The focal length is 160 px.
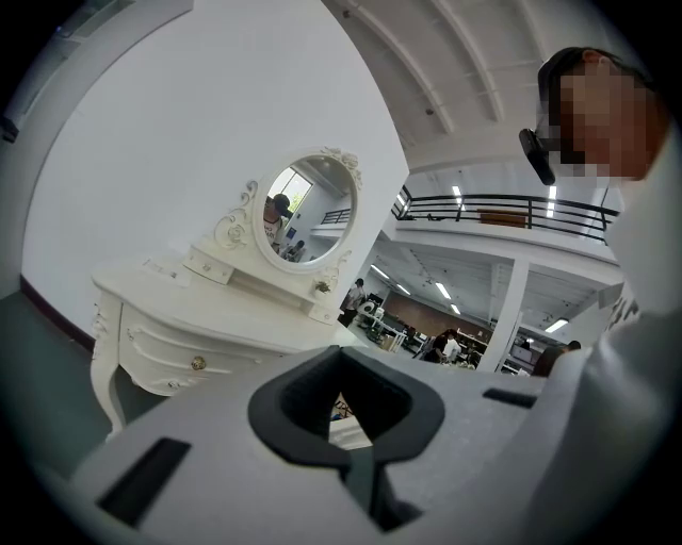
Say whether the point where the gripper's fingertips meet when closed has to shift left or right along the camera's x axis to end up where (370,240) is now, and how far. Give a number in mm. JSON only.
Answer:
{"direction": "right", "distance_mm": 185}

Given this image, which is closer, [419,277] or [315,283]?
[315,283]

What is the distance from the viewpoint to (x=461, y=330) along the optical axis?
4849mm

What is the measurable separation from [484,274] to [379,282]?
301.9 centimetres

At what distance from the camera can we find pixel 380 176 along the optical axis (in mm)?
931

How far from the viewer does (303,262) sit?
791mm

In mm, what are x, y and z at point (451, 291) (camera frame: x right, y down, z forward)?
(3490, 700, 4436)

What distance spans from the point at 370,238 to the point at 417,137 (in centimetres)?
520.3

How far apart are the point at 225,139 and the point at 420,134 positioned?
5.546m

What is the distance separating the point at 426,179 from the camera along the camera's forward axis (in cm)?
449.3

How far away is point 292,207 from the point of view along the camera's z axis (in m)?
0.708

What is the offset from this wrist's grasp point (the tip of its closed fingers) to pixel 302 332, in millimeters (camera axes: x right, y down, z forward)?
(-142, 170, 419)

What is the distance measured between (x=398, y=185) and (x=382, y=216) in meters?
0.305

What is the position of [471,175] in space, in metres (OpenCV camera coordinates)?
(3.955, -2.843, 3.613)

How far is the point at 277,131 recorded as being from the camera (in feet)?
1.764

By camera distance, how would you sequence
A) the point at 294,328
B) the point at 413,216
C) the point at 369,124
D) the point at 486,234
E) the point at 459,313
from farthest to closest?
the point at 459,313
the point at 413,216
the point at 486,234
the point at 369,124
the point at 294,328

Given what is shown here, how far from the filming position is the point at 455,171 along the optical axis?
12.630 ft

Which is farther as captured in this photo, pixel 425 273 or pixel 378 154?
pixel 425 273

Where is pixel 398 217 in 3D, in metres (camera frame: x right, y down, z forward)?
(1.310, -1.172, 3.435)

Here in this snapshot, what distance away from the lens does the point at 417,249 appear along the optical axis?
10.452ft

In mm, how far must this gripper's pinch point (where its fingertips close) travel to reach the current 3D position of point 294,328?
482

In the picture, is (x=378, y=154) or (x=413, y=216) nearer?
(x=378, y=154)

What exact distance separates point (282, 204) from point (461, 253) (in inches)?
112.80

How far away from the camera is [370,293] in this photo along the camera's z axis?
5.074 meters

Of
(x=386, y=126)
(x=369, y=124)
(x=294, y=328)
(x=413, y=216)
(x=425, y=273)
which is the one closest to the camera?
(x=294, y=328)

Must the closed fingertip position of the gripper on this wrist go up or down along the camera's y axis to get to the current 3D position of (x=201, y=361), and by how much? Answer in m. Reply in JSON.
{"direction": "down", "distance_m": 0.153}

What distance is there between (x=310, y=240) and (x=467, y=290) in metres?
5.002
